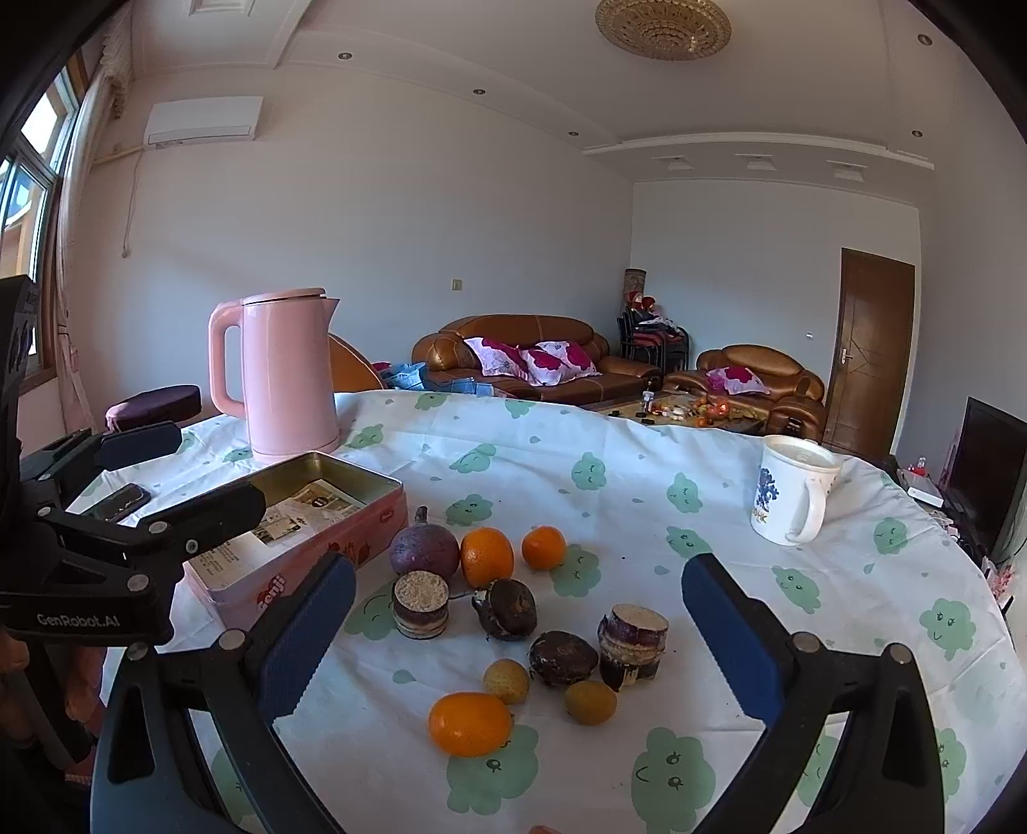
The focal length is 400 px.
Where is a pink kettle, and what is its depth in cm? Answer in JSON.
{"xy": [287, 407], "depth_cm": 44.7}
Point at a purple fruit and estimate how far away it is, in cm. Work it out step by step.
Pixel: (425, 545)
Opposite edges: (402, 530), (448, 577)
Span in the image = sqrt((448 - 402)^2 + (577 - 530)^2) = 66 px
Actual span: about 4.6 cm
Distance from the camera = focal length * actual span / span in the image = 400 * 4.6 / 66 = 27.9 cm
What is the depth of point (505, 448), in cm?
51.2
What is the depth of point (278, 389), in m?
0.438
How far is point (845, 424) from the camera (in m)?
2.997
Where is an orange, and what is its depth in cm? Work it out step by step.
Pixel: (486, 554)
Opposite edges: (461, 565), (511, 546)
Span in the image = sqrt((511 - 461)^2 + (565 - 546)^2) = 53 px
Actual span: about 3.8 cm
Distance from the camera = focal length * actual span / span in the image = 400 * 3.8 / 53 = 28.7 cm
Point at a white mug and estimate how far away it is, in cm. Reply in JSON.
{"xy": [800, 470], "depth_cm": 30.5}
